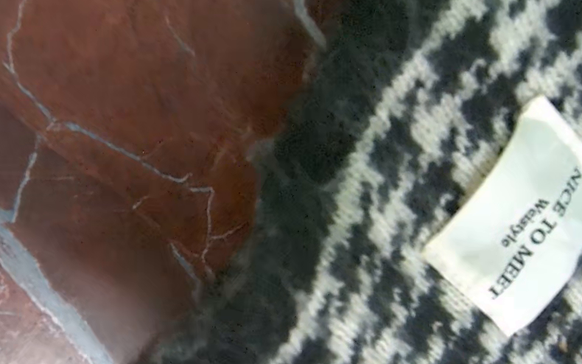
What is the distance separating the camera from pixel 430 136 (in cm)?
13.2

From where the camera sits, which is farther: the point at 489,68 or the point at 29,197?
the point at 489,68

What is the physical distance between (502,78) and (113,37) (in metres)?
0.09

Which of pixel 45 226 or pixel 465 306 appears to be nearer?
pixel 45 226

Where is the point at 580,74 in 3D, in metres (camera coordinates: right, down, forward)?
(0.067, -0.023, 0.147)

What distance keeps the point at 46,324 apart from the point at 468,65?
0.12 metres

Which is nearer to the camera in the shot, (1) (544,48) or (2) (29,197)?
(2) (29,197)

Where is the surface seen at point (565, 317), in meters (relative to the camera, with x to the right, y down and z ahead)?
(0.073, 0.037, 0.161)

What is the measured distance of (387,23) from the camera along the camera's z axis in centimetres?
12.6

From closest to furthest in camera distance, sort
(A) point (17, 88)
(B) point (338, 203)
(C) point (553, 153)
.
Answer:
1. (A) point (17, 88)
2. (B) point (338, 203)
3. (C) point (553, 153)

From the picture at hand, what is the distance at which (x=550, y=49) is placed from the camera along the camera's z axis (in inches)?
5.57

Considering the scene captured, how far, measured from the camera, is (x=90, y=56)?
11.0 cm

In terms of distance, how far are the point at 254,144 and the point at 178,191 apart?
22mm

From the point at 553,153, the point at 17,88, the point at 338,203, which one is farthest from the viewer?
the point at 553,153

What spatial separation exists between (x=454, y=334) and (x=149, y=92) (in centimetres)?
10.0

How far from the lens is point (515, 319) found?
0.15m

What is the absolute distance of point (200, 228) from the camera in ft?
0.42

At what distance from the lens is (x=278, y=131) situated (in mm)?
132

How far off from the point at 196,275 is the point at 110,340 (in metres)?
0.03

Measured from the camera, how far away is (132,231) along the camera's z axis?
12.1cm

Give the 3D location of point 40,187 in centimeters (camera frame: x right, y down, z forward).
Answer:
(-6.0, 0.1, 10.9)

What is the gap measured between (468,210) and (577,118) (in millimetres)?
35

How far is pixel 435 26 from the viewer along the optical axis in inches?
5.01
